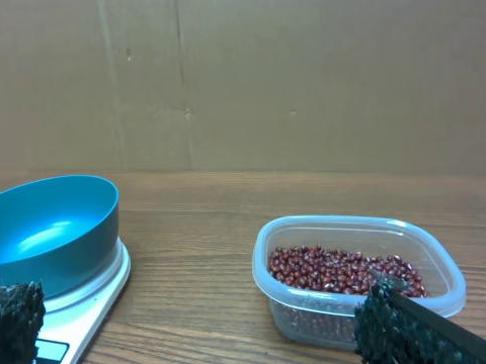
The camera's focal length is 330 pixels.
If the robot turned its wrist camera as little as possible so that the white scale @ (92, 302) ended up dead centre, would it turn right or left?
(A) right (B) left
B
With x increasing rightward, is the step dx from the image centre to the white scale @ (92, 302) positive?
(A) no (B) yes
A
